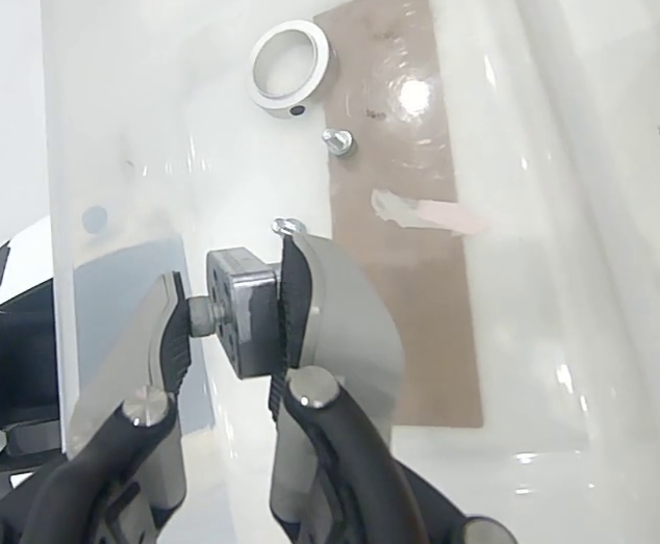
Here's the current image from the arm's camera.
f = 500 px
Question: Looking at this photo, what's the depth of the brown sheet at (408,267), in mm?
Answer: Roughly 247 mm from the viewpoint.

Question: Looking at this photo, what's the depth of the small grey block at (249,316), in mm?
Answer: Roughly 117 mm from the viewpoint.

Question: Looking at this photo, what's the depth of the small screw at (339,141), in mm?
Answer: Roughly 252 mm from the viewpoint.

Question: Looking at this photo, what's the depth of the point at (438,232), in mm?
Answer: Roughly 244 mm from the viewpoint.

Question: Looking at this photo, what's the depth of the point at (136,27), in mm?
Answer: Roughly 289 mm from the viewpoint.

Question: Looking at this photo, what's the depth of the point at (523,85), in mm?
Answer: Roughly 241 mm from the viewpoint.

